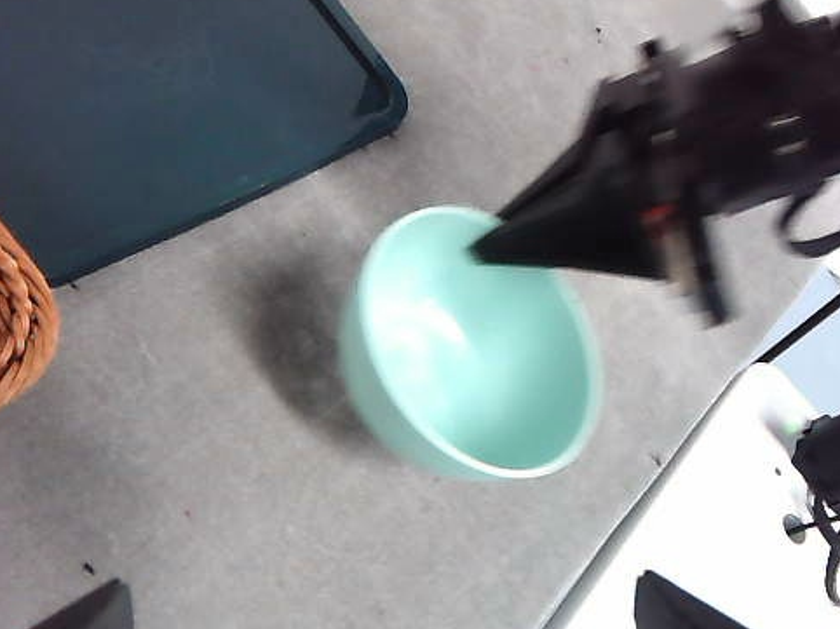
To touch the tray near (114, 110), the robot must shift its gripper 13.1 centimeters to the left, 7.1 centimeters up and 30.1 centimeters forward.
